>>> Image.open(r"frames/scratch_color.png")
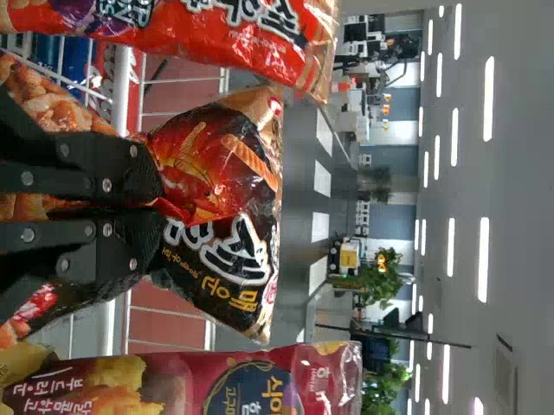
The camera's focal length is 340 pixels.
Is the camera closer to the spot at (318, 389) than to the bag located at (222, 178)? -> No
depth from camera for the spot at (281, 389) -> Roughly 22.4 cm
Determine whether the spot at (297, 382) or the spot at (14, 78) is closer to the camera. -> The spot at (14, 78)
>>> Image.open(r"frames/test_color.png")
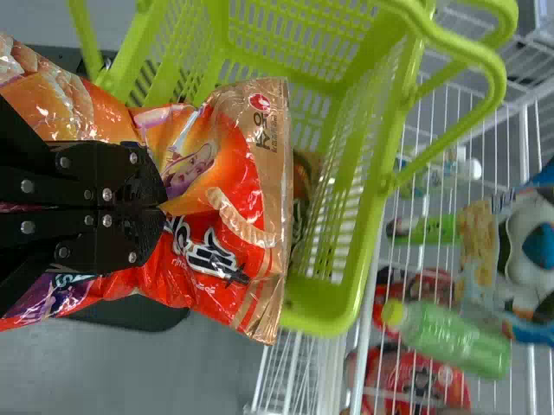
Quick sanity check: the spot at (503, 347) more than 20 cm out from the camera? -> Yes
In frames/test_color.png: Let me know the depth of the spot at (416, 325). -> Roughly 39.4 cm
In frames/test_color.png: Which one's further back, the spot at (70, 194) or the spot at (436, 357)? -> The spot at (436, 357)
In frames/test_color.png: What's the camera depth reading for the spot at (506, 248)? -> Roughly 41.2 cm
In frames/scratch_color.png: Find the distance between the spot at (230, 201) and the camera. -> Roughly 16.8 cm
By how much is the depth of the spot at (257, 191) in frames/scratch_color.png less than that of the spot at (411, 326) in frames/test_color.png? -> 22.2 cm
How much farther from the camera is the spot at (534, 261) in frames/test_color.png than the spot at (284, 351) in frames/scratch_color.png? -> 13.6 cm
